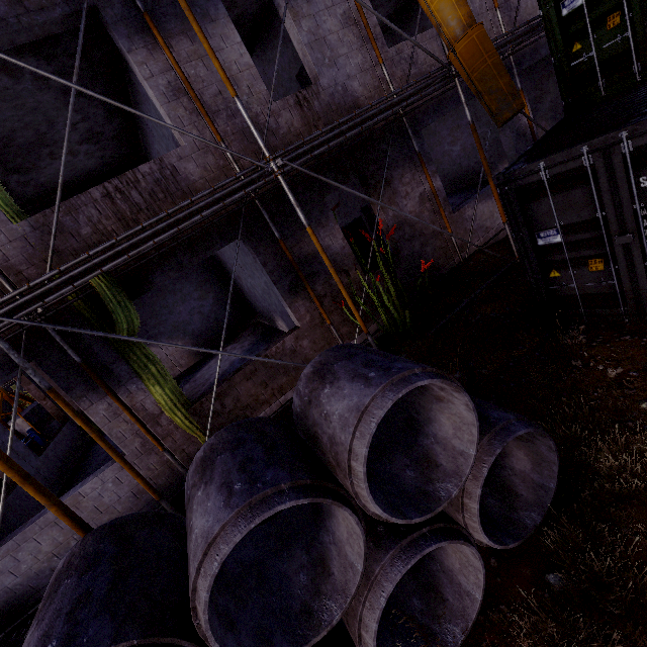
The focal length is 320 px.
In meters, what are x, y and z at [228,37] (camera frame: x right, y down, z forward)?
(-1.71, -5.17, 5.85)

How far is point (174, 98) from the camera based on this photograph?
18.4ft

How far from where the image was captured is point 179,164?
573cm

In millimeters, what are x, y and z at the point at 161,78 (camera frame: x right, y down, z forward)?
(-2753, -4159, 5488)

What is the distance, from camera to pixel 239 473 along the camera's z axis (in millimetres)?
2334

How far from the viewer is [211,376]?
10883 mm

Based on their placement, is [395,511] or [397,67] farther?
[397,67]

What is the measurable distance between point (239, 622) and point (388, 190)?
7722 millimetres

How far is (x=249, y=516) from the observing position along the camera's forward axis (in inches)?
78.3

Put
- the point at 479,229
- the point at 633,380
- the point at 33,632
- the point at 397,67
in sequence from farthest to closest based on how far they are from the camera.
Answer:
the point at 479,229 > the point at 397,67 > the point at 633,380 > the point at 33,632

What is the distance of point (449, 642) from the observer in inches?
106

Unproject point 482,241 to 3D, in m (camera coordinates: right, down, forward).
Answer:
(4.42, -2.29, 8.98)

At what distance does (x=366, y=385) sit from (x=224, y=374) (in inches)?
342

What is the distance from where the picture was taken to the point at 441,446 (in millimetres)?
2959

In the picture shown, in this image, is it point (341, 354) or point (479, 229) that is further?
point (479, 229)

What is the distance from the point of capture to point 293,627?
2.32 m

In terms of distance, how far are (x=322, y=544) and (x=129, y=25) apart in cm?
781

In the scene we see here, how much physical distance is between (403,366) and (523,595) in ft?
7.42

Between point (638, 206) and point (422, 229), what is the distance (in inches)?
182

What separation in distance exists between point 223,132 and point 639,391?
7222mm

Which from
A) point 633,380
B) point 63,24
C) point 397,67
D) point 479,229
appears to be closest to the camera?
point 633,380

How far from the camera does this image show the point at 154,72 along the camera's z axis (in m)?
5.44

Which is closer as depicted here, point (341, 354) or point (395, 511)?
point (395, 511)
